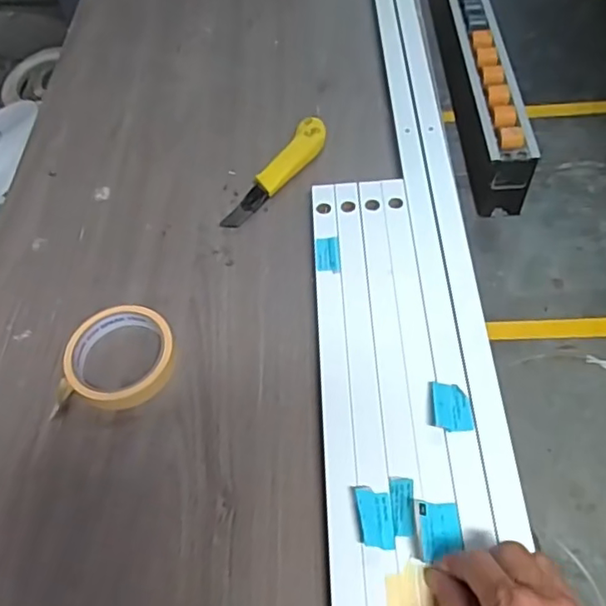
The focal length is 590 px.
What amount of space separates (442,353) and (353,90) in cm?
37.4

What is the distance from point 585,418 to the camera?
1.40 metres

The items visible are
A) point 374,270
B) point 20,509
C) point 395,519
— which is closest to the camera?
point 395,519

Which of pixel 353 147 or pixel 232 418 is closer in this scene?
pixel 232 418

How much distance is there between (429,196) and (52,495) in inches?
16.99

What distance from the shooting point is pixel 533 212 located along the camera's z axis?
68.07 inches

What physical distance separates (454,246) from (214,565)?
342mm

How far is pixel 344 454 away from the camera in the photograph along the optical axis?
0.45 meters

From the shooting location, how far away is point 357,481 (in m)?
0.44

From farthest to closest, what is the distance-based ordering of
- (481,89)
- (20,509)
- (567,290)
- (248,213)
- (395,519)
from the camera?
(567,290), (481,89), (248,213), (20,509), (395,519)

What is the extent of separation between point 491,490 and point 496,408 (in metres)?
0.07

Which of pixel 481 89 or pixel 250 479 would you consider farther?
pixel 481 89

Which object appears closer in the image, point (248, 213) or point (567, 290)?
point (248, 213)

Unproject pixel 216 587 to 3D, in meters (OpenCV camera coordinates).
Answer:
(-0.062, 0.203, 0.423)

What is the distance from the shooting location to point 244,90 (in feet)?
2.41

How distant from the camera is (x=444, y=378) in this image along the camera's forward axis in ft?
1.57

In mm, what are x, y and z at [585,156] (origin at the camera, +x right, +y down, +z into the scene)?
(896, -466, 1878)

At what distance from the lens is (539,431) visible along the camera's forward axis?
1388 millimetres

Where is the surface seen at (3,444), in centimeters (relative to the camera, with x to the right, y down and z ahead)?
(-25.1, 11.9, 49.7)

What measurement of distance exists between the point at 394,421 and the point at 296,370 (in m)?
0.10

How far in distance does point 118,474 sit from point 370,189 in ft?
1.17

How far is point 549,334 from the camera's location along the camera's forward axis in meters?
1.49

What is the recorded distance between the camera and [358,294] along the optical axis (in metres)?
0.53
